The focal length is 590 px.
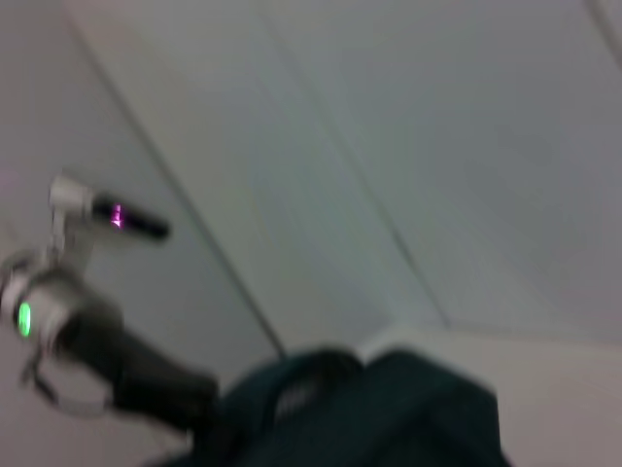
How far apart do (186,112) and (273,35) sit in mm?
397

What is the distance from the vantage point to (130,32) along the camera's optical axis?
1114 millimetres

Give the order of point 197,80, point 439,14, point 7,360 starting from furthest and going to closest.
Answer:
1. point 7,360
2. point 197,80
3. point 439,14

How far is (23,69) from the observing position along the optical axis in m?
1.447

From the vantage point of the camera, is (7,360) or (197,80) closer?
(197,80)

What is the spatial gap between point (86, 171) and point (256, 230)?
57.4 cm

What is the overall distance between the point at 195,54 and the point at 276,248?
382 mm

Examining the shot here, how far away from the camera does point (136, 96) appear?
1.287 meters

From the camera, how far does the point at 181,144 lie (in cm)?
123.5

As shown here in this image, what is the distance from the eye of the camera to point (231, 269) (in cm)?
150.3

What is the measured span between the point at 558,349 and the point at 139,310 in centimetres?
112.1

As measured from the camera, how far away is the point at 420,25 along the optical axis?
56.4 centimetres

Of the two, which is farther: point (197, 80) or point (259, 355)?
point (259, 355)

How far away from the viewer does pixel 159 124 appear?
1.272 m

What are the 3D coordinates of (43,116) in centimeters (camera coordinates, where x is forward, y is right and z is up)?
(145.8, -67.3, 29.5)

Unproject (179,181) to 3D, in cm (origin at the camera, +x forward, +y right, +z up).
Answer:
(140.8, -33.1, 13.1)

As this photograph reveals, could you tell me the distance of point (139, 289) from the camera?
4.989ft

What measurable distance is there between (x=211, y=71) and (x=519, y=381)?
2.149 feet

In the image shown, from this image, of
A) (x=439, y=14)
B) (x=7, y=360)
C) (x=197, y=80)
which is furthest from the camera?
(x=7, y=360)

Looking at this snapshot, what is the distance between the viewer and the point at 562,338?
2.159 ft

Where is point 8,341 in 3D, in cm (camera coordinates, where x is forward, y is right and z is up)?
(142.8, -74.4, -25.1)

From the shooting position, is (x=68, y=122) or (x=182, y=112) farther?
(x=68, y=122)

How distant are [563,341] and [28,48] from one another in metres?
1.382
